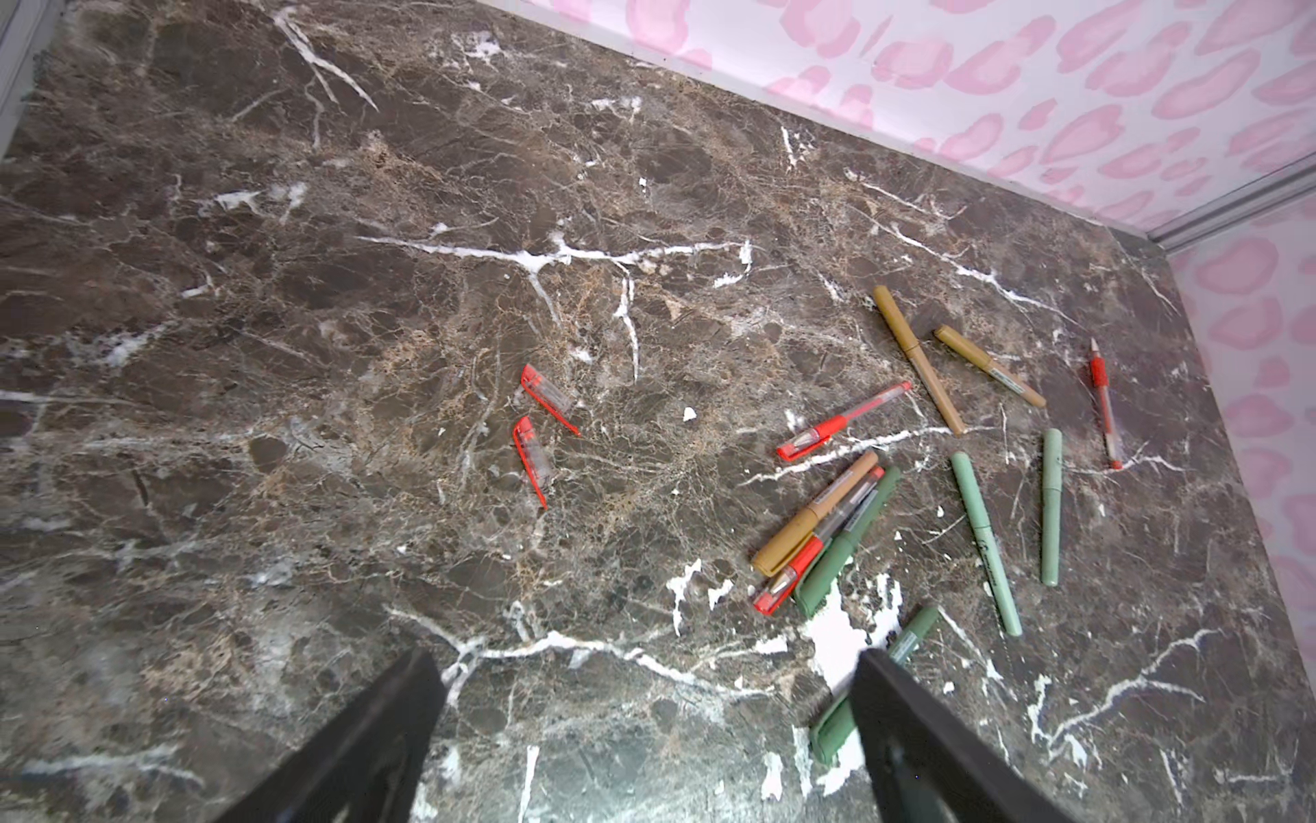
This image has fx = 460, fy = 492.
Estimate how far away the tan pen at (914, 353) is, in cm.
38.0
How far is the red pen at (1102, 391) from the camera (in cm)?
47.4
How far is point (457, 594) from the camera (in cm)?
24.6
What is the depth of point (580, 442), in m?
0.289
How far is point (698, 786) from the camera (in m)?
0.263
